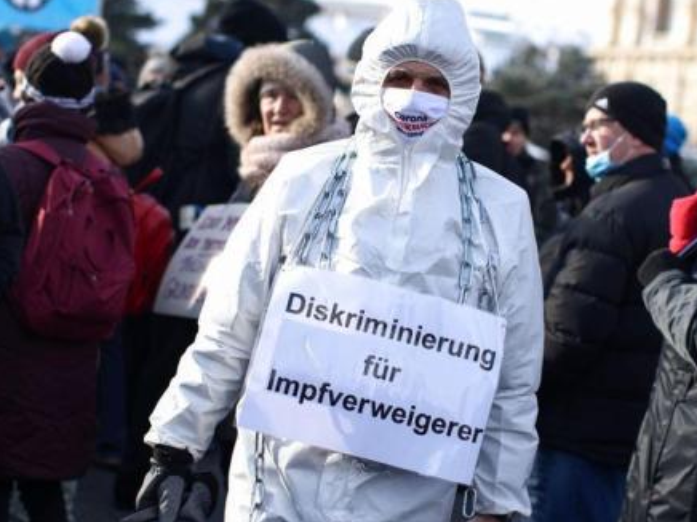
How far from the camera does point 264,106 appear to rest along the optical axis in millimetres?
5054

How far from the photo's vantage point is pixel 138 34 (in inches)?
1714

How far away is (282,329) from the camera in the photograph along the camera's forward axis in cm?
287

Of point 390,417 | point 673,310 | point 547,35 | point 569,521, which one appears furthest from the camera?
point 547,35

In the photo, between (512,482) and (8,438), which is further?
(8,438)

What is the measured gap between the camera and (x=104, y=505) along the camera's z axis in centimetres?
623

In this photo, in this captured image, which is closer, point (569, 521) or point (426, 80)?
point (426, 80)

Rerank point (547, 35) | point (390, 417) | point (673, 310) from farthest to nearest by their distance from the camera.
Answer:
point (547, 35)
point (673, 310)
point (390, 417)

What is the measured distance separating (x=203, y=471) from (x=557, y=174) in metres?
3.35

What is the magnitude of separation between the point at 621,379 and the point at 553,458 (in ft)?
1.32

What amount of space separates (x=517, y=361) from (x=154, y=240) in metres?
2.85

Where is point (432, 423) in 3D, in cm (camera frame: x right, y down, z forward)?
(19, 37, 289)

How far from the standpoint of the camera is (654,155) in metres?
4.82

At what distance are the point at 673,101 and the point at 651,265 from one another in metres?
52.8

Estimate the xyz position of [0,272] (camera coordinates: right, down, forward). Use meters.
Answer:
(-1.02, 0.03, 3.74)

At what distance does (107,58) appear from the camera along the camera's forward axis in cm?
723

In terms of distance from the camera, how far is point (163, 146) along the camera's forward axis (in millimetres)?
6327

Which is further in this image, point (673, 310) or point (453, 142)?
point (673, 310)

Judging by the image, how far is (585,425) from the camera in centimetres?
461

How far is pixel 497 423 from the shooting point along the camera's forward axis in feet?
9.81

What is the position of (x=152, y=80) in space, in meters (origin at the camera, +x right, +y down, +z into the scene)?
(-1.24, -1.14, 8.03)

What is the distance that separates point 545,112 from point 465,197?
36721 millimetres

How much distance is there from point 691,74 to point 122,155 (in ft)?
169
